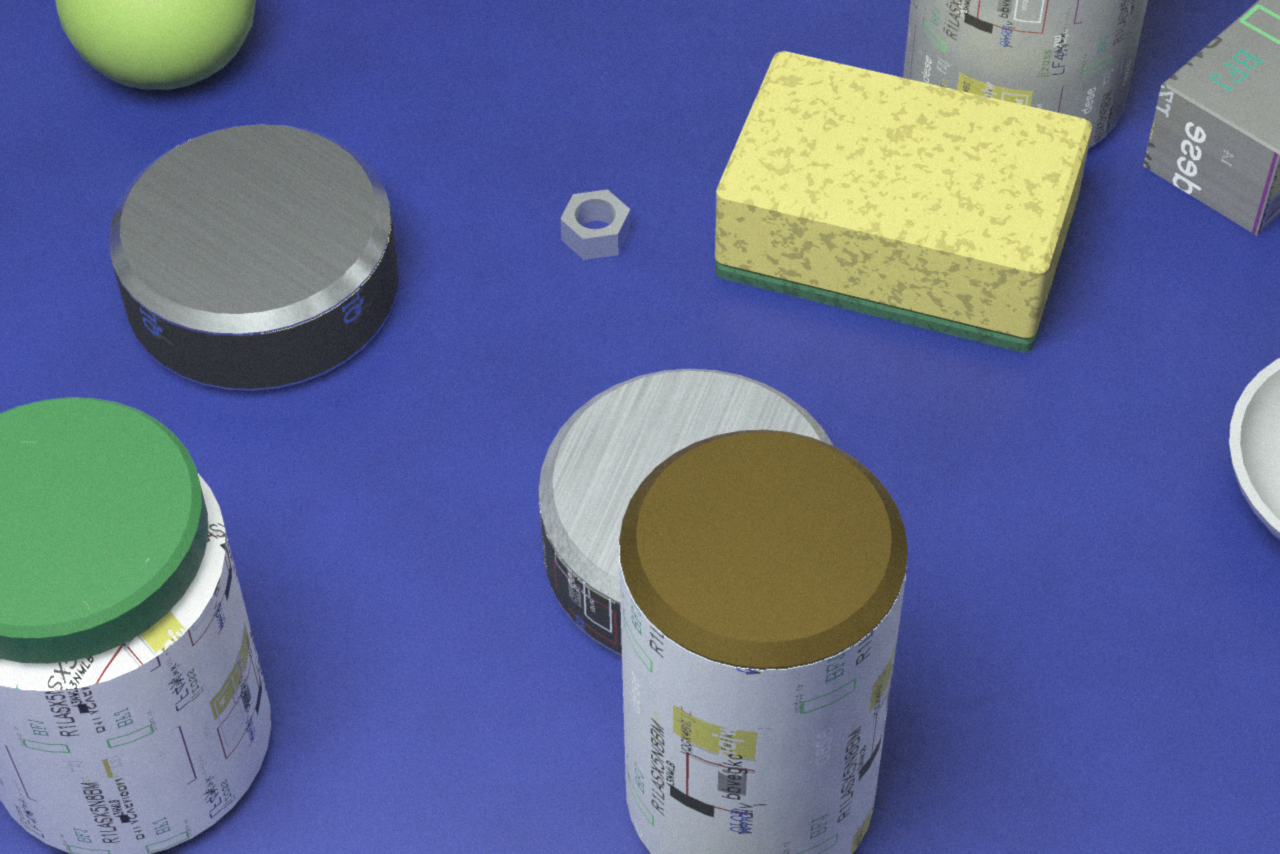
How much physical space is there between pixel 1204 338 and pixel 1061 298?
45 millimetres

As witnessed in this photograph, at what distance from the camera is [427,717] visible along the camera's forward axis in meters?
0.66

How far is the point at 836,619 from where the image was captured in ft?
1.75

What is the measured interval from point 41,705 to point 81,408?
73mm

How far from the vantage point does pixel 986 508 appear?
701 millimetres

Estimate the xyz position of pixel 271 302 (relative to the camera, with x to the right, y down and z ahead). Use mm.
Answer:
(-108, -36, 705)

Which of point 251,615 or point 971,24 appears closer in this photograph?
point 251,615

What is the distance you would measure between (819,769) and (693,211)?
0.825ft

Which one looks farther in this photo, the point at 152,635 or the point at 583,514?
the point at 583,514

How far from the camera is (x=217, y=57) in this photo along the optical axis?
786 millimetres

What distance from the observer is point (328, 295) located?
70.9 cm

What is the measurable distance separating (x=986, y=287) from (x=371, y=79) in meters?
0.23

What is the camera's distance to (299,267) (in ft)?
2.34

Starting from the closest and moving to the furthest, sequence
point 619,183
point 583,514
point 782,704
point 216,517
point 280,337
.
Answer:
point 782,704, point 216,517, point 583,514, point 280,337, point 619,183

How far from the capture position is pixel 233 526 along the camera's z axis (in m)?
0.70

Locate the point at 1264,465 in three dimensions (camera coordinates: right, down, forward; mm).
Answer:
(182, 11, 700)

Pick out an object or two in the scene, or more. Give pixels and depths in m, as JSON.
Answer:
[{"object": "jar", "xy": [118, 635], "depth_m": 0.557}, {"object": "can", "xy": [255, 256], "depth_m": 0.716}]

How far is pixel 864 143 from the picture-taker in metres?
0.73
